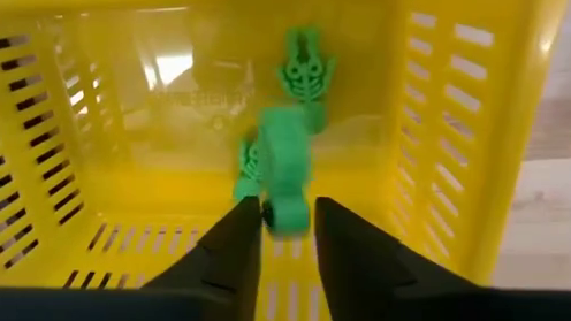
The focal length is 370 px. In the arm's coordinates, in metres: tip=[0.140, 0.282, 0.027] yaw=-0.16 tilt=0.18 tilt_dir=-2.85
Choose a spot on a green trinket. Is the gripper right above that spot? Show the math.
Green trinket: pixel (283, 160)
Going straight down, the gripper lands at: (292, 216)
Error right in the picture ≈ -0.002 m
Error up in the picture ≈ 0.021 m
Picture right, in the arm's axes = (cos(yaw), sin(yaw)) = (cos(-0.16), sin(-0.16)) = (0.987, -0.159)
Picture up, in the arm's axes = (-sin(yaw), cos(yaw)) = (0.159, 0.987)
Move = error right · picture right + error up · picture up = -0.002 · (0.987, -0.159) + 0.021 · (0.159, 0.987) = (0.001, 0.021) m
Target = tip + move = (0.140, 0.282) + (0.001, 0.021) = (0.141, 0.303) m
Distance to move = √(0.001² + 0.021²) = 0.021 m
Lined up (within 0.02 m)? 0.021 ≥ 0.02, so no
